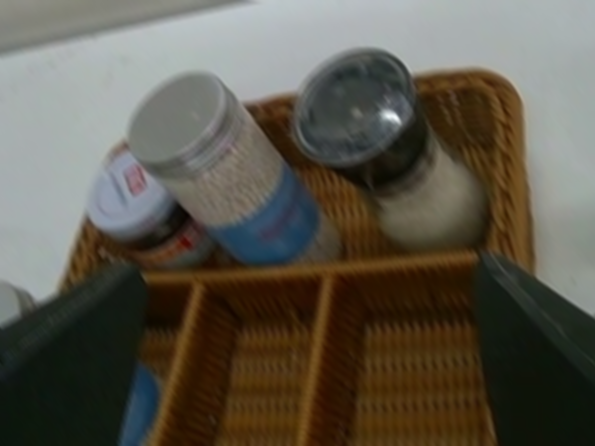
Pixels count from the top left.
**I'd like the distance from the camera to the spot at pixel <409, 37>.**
55.8 centimetres.

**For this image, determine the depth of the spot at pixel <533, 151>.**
45.8 centimetres.

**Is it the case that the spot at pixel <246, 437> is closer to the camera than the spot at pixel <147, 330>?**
Yes.

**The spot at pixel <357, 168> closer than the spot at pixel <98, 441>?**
No.

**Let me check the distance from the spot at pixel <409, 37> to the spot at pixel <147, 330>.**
28.5 centimetres.

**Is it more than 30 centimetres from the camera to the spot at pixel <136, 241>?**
Yes.

